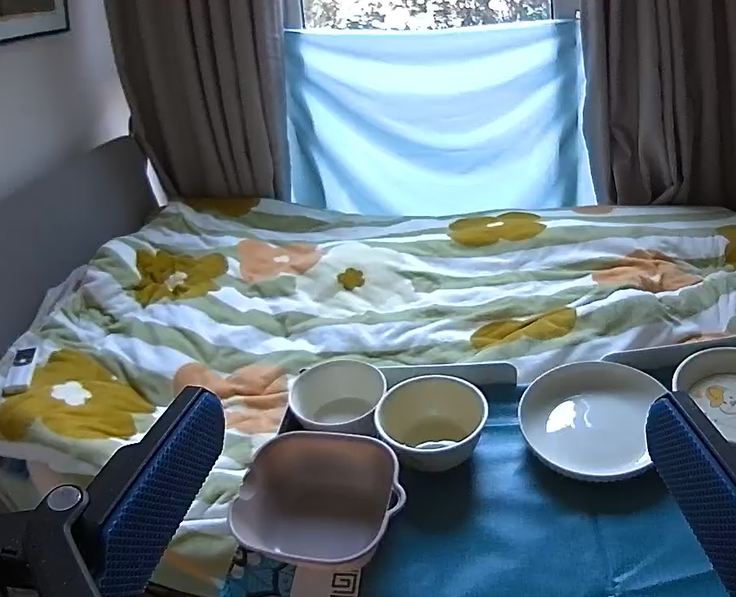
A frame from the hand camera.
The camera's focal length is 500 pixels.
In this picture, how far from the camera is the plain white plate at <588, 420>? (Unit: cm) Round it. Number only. 51
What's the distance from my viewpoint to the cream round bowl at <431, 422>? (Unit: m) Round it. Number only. 0.53
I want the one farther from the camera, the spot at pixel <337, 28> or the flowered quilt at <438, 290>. spot at pixel <337, 28>
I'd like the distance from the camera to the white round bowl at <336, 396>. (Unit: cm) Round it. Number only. 60
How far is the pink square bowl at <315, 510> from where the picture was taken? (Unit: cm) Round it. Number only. 47
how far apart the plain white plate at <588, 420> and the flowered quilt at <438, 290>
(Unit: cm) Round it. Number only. 65
